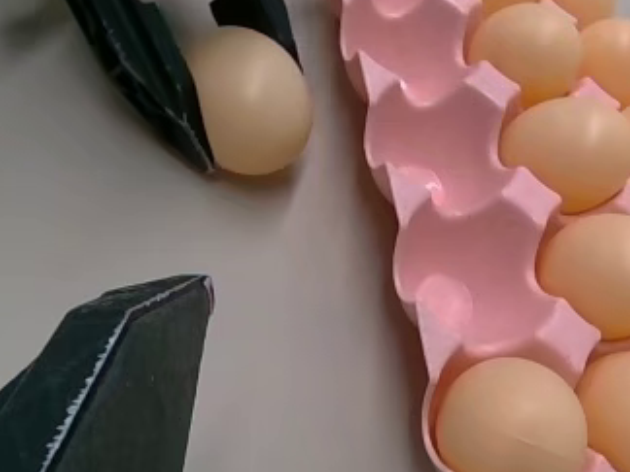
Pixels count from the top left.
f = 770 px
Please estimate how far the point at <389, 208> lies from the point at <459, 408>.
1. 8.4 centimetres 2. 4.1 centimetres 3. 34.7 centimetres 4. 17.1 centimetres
1. 8.4 centimetres
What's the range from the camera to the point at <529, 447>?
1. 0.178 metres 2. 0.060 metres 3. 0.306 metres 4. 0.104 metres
1. 0.178 metres
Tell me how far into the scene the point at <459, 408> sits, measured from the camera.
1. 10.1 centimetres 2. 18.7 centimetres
2. 18.7 centimetres
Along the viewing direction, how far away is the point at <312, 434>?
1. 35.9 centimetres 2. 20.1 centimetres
2. 20.1 centimetres
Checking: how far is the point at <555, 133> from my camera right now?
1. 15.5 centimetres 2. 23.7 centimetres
2. 23.7 centimetres
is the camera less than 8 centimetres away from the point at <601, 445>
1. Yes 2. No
2. No
